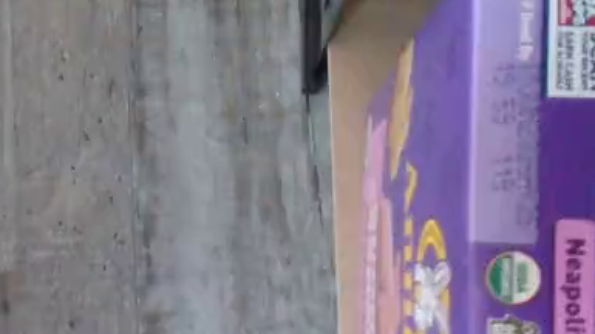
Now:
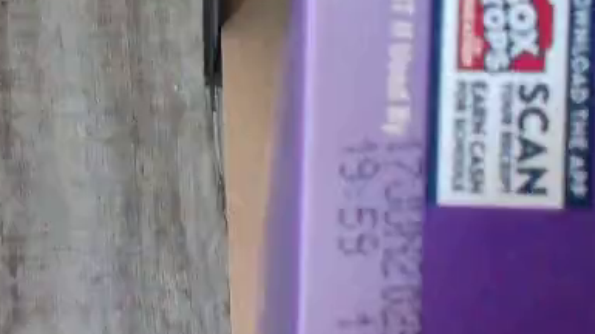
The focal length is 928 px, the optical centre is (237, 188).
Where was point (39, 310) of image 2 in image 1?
[168, 274]
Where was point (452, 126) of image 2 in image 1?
[555, 55]
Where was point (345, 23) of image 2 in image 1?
[495, 2]
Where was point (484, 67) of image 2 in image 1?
[572, 24]
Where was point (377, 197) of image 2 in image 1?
[514, 93]
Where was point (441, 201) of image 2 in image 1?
[550, 95]
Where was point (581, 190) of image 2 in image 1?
out of view
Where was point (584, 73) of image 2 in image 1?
out of view
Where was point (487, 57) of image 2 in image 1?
[574, 19]
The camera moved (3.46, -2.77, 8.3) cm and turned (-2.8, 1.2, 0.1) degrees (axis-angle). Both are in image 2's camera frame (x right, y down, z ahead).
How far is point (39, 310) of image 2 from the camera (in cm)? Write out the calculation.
In image 1: (168, 274)
Lens distortion: small
Corrected for the turn = (168, 274) rotated by (2.8, -1.2, -0.1) degrees = (149, 229)
Disparity in x = 149 - 39 = 110 px
Pixels from centre = 149 - 237 = -88 px
Depth = (focal length * move right - pixels from centre * move ahead) / disparity = (928 * 3.46 - (-88) * 8.3) / 110 = (3210.88 - (-730.4)) / 110 = 3941.28 / 110 = 35.8 cm
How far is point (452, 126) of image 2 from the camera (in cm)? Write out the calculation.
In image 1: (555, 55)
Lens distortion: small
Corrected for the turn = (555, 55) rotated by (2.8, -1.2, -0.1) degrees = (536, 9)
Disparity in y = 9 - 126 = -117 px
Pixels from centre = 9 - 188 = -179 px
Depth = (focal length * move down - pixels from centre * move ahead) / disparity = (928 * (-2.77) - (-179) * 8.3) / (-117) = (-2570.56 - (-1485.7)) / (-117) = -1084.86 / (-117) = 9.3 cm
